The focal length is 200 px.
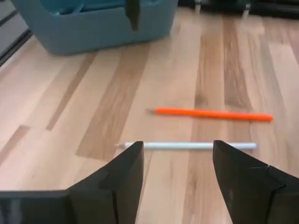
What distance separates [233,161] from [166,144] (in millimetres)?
173

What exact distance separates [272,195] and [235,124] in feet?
0.745

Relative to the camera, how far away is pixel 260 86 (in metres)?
0.312

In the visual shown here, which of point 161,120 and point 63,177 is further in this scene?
point 161,120

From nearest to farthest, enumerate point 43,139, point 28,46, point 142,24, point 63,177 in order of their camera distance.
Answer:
1. point 63,177
2. point 43,139
3. point 142,24
4. point 28,46

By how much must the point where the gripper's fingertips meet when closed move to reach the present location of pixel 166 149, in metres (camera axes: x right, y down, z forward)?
(0.005, 0.026, 0.140)

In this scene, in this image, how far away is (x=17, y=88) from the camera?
313 millimetres

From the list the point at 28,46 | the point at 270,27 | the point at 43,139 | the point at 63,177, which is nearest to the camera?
the point at 63,177

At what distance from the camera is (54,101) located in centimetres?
29.6

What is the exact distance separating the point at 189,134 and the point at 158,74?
0.395ft

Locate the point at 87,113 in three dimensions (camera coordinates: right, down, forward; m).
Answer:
(-0.085, 0.002, 0.283)

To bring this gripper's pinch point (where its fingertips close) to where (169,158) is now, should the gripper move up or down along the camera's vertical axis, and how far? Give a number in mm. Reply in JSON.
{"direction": "down", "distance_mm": 36}

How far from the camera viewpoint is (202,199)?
211 mm

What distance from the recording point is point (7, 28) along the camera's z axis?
1.998m

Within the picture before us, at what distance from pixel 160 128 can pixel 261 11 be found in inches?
15.45

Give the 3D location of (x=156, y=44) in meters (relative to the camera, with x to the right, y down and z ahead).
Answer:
(0.014, -0.127, 0.381)

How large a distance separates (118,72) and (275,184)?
301 millimetres

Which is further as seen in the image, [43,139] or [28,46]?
[28,46]

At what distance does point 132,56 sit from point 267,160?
0.867 feet

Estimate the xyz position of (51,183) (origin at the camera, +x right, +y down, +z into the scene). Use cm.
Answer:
(-10.6, 7.8, 22.4)

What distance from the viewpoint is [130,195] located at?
0.242ft

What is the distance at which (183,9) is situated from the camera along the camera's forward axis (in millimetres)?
465

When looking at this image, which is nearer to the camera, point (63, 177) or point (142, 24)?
point (63, 177)

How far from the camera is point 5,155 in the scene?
0.245 metres

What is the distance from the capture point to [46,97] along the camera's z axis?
0.302 m

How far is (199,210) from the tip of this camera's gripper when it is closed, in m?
0.131

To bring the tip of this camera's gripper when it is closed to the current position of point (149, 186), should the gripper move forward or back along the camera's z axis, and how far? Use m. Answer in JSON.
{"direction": "forward", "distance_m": 0.112}
